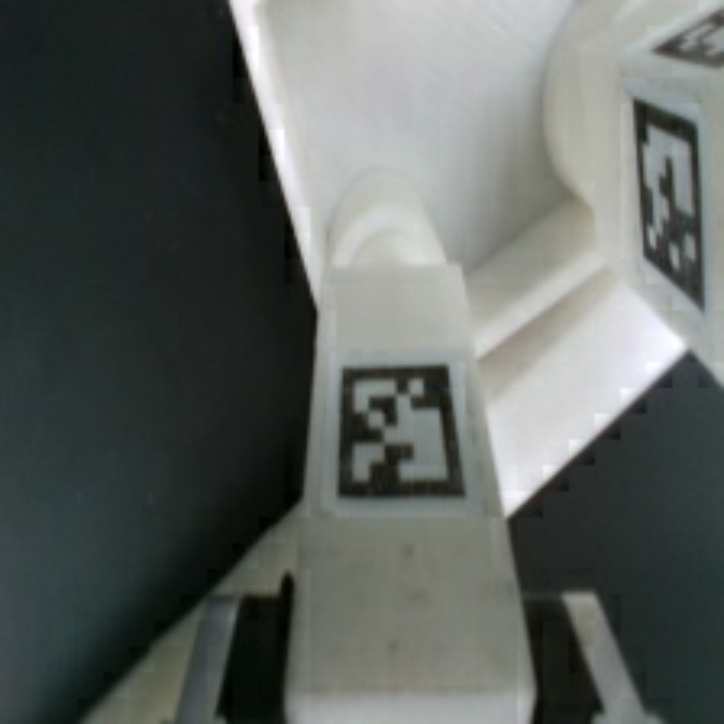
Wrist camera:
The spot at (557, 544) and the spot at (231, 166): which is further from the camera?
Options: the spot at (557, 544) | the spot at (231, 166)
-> the spot at (557, 544)
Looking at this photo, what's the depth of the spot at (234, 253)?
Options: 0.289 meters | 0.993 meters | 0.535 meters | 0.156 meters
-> 0.156 meters
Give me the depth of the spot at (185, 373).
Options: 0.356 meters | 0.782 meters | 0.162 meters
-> 0.162 meters
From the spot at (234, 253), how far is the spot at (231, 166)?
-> 0.015 meters.
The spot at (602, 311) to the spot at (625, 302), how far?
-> 0.006 meters.
